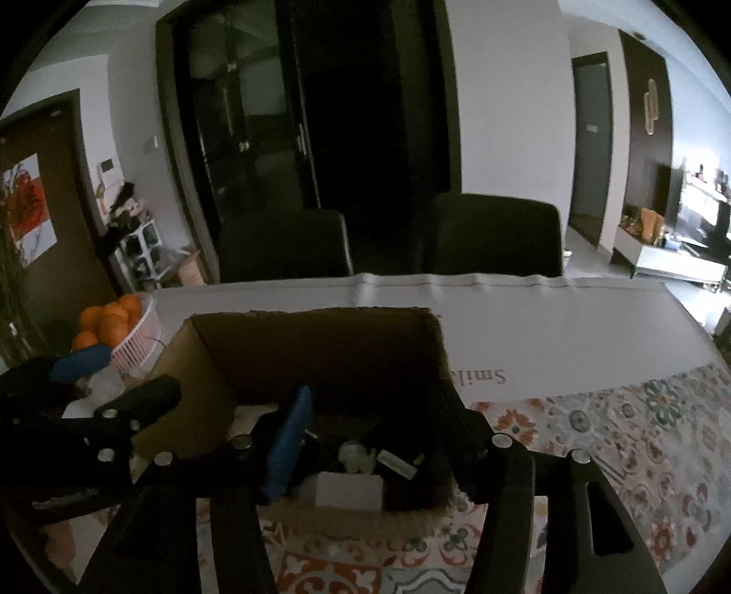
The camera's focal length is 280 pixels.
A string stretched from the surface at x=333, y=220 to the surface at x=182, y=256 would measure 1381 millimeters.
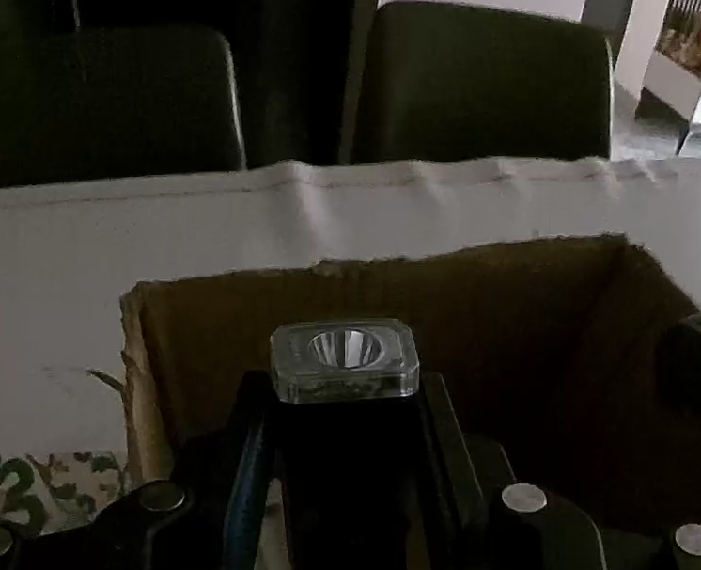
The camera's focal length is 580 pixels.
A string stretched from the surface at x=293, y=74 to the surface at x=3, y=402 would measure 1358 millimeters.
